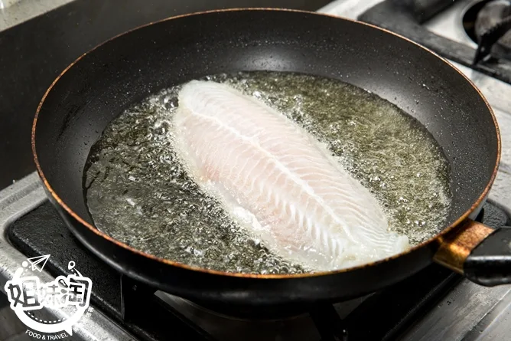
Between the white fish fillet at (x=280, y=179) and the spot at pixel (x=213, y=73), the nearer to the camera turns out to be the white fish fillet at (x=280, y=179).
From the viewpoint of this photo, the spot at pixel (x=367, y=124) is 631 millimetres away.
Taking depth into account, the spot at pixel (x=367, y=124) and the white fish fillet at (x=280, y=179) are 104 millimetres apart.
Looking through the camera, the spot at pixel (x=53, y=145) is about 569 millimetres away.
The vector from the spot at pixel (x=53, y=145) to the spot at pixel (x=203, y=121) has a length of 110 millimetres.
